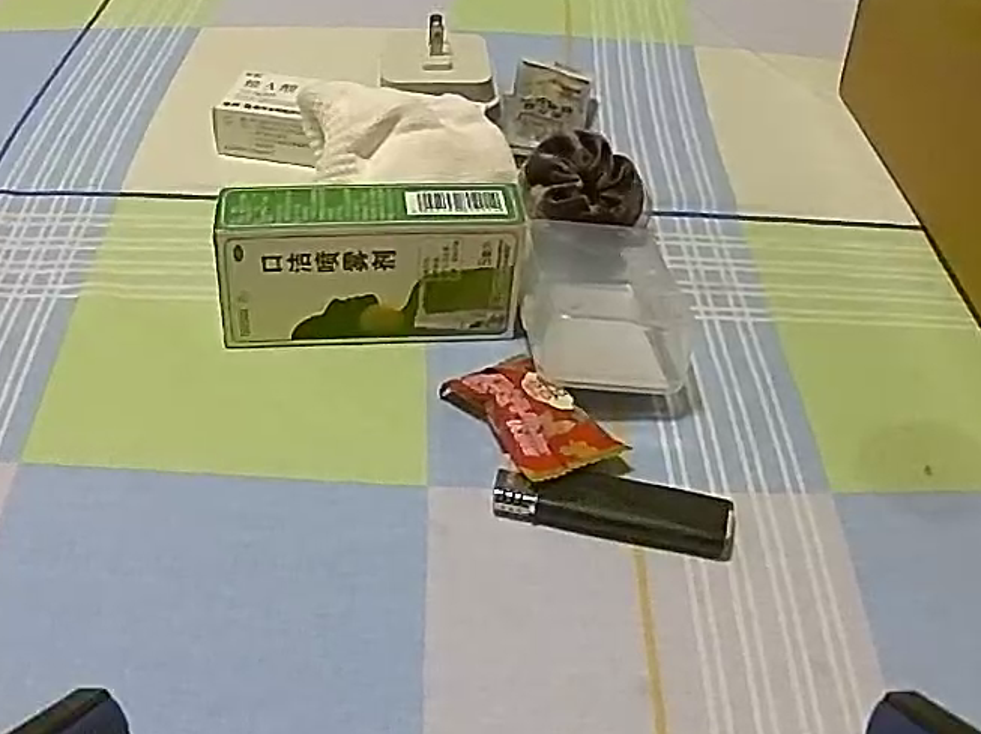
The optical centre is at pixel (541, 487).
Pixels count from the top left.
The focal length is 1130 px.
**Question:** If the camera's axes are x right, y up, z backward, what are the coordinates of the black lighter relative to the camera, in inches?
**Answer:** [1.5, -1.1, -14.6]

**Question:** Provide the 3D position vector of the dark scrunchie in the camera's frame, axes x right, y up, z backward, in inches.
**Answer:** [1.4, 4.3, -18.6]

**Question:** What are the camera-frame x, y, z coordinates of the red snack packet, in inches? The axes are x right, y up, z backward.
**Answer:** [0.6, 0.1, -15.3]

